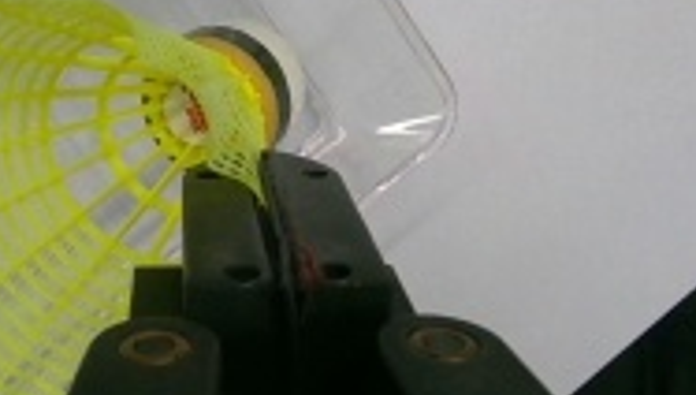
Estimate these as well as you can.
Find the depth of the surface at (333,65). 0.263 m.
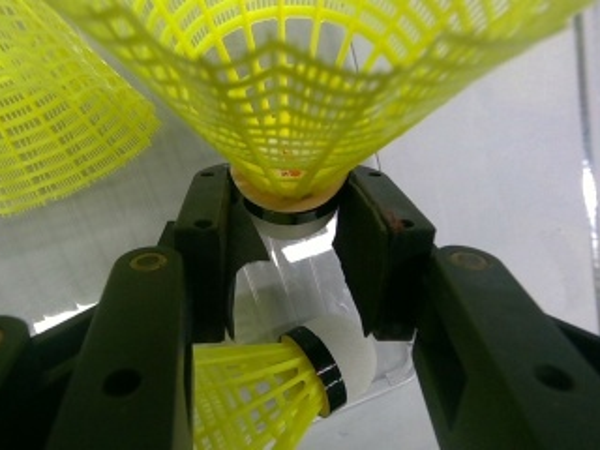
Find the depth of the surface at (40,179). 0.100 m.
